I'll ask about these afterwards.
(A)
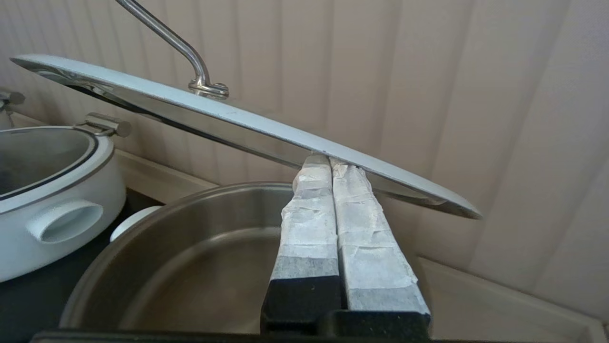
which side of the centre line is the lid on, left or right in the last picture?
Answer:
left
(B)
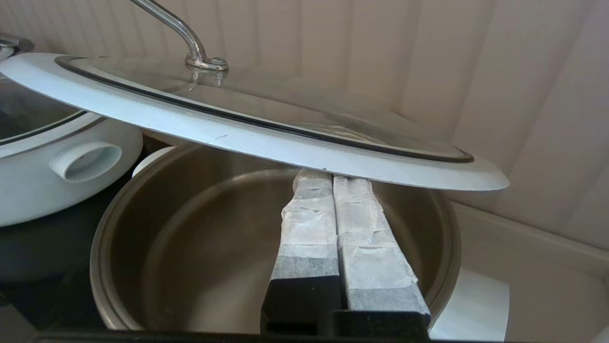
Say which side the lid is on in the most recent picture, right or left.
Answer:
left
